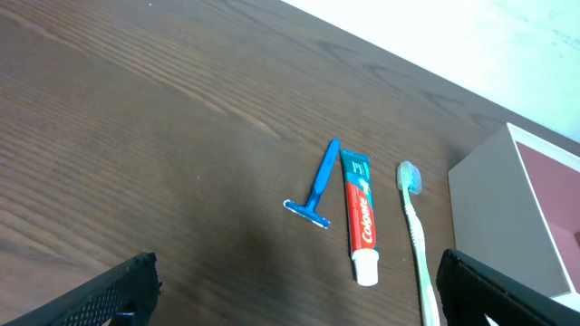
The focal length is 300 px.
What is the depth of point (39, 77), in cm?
26.3
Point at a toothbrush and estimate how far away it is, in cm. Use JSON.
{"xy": [410, 185], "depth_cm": 32.4}
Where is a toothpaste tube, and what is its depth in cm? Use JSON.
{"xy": [355, 161], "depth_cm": 31.6}
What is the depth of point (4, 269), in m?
0.17
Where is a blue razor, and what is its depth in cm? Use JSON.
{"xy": [304, 211], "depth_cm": 26.1}
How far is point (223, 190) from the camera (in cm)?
25.3
